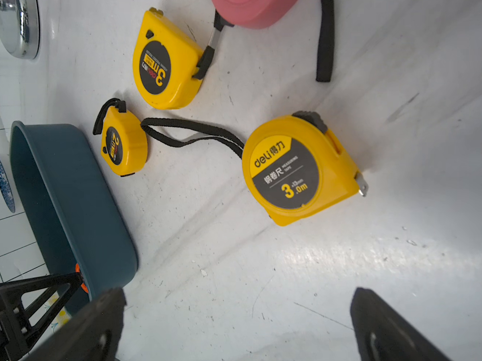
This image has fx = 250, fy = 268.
In this image, the dark teal storage box at [81, 233] sits on the gripper's left.
Projected onto the approach axis, the distance from the fingertips to the dark teal storage box at [81, 233] comes to 5.9 in.
